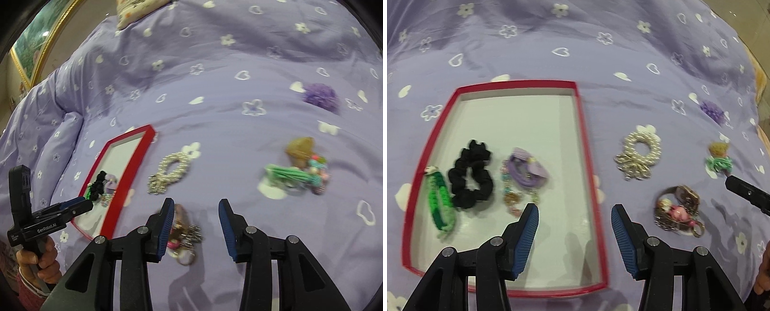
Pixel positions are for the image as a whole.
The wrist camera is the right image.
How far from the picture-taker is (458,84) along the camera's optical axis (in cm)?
25.9

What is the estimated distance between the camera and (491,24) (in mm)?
292

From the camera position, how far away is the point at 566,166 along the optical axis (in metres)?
0.21

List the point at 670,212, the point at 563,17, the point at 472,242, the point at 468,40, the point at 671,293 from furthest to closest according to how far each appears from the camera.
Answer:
the point at 563,17 > the point at 468,40 > the point at 670,212 > the point at 472,242 > the point at 671,293

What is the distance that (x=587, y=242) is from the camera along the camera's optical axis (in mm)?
159

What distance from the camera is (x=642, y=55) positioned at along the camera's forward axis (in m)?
0.41

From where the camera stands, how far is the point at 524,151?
0.19 meters

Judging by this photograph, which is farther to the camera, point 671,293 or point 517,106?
point 517,106

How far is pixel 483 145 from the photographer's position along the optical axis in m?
0.19

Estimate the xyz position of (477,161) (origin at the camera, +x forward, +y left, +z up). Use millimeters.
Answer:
(174, 113, -6)

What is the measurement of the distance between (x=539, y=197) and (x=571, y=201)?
35mm

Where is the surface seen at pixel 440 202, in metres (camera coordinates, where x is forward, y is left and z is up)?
(0.147, 0.158, -0.051)

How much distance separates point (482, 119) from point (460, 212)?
5.62 inches

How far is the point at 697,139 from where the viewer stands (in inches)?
11.44

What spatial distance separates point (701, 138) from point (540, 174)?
32.1 centimetres

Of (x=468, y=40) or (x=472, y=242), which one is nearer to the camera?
(x=472, y=242)

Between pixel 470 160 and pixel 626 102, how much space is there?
26.7cm

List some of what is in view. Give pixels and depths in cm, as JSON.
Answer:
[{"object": "red-rimmed tray", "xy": [582, 136], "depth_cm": 21.0}]
